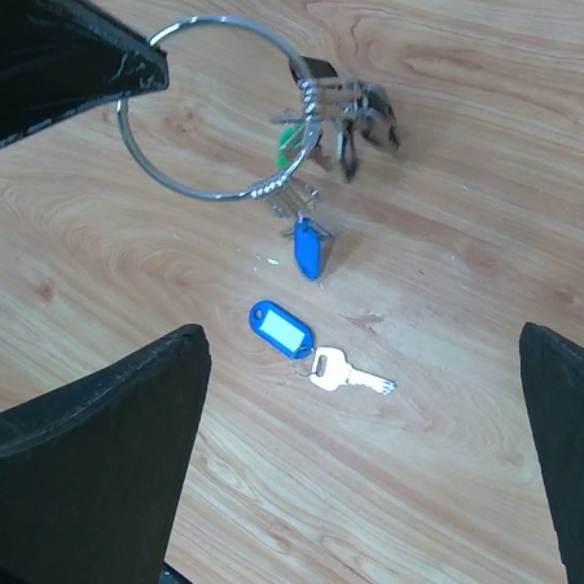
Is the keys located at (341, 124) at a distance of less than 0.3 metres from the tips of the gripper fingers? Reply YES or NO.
YES
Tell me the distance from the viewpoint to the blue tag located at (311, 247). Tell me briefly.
Roughly 0.328 metres from the viewpoint.
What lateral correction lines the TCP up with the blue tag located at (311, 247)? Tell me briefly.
0.026 metres left, approximately.
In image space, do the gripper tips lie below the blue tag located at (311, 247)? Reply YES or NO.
YES.
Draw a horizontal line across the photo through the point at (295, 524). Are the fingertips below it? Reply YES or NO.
NO.
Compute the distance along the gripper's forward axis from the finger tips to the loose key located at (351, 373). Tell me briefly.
About 0.082 metres.
